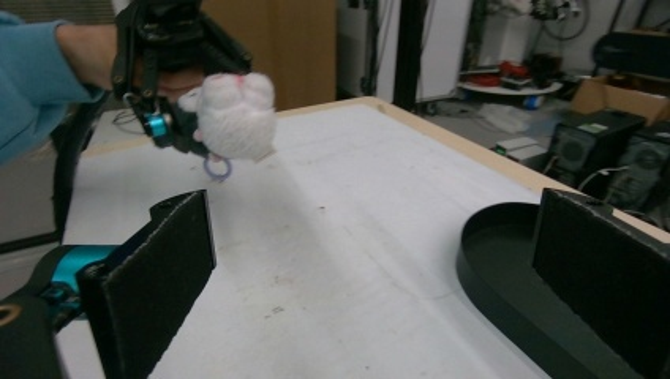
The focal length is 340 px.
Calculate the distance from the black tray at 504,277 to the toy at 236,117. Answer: 26.0 cm
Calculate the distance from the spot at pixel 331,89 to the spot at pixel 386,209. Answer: 181.4 cm
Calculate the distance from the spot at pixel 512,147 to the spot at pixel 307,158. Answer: 149.9 cm
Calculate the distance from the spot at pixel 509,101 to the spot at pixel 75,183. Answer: 288.5 cm
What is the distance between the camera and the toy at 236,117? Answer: 20.7 cm
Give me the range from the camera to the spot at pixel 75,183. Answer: 45.3 cm
